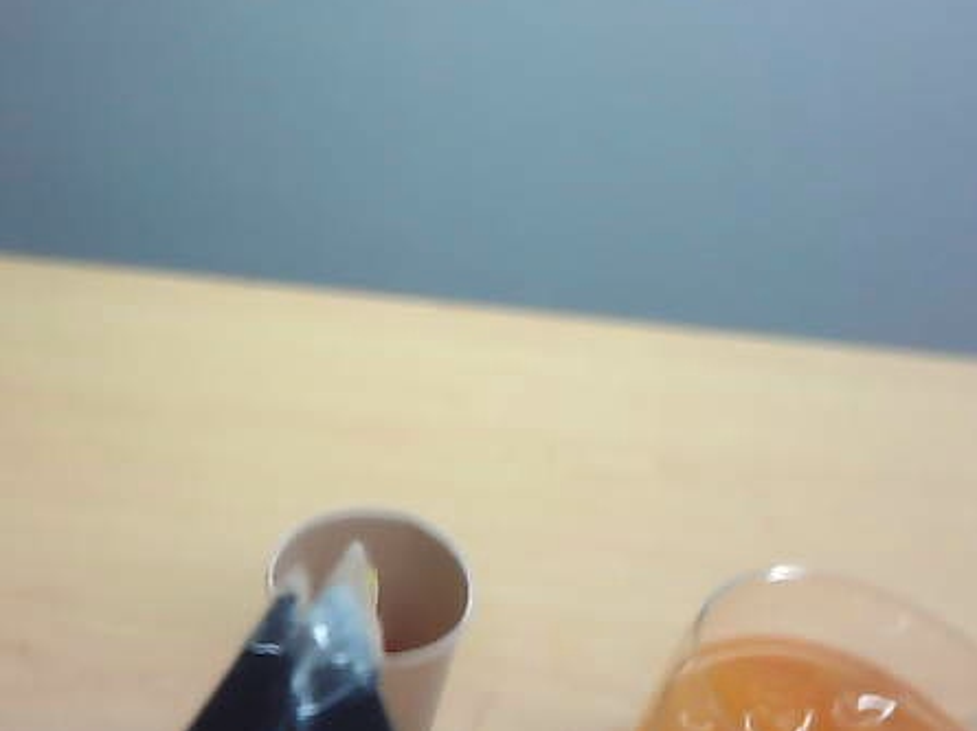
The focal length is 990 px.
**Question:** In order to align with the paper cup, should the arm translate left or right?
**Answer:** To center on the paper cup, the arm must translate right.

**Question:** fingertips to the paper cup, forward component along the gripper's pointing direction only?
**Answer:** Depth-wise, along the approach, the paper cup lies in front of the fingers by 8.1 inches.

